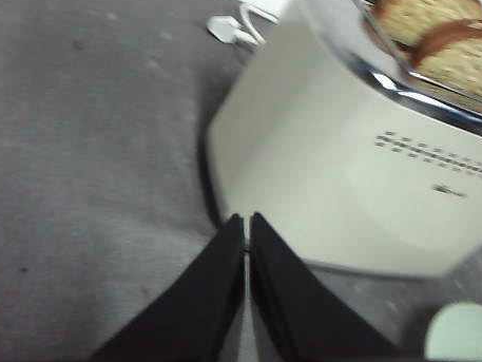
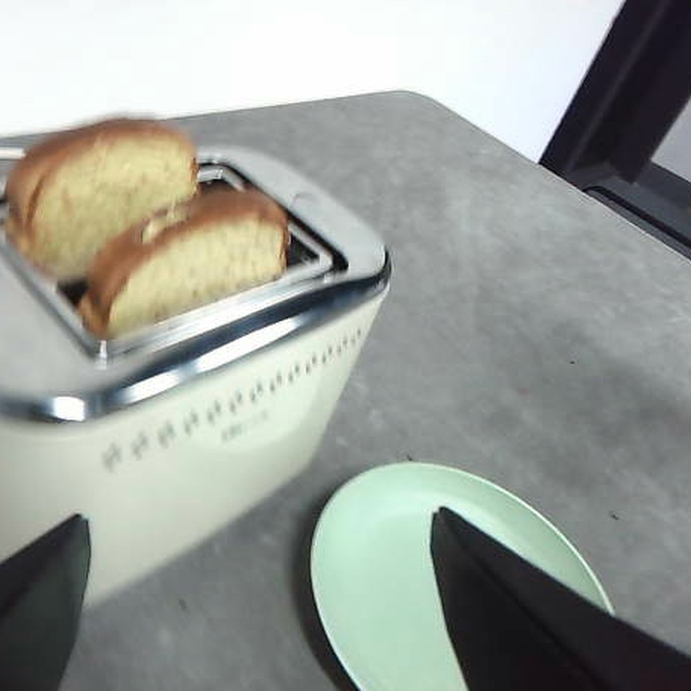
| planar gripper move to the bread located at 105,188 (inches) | 3 to the left, then 1 up |
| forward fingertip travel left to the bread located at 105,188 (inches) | 9 |
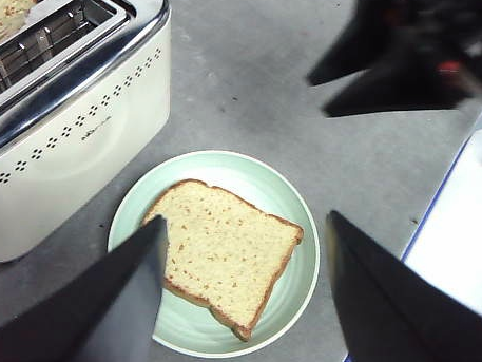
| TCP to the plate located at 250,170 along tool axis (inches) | 15 |
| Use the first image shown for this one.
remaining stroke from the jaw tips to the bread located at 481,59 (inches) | 8 |
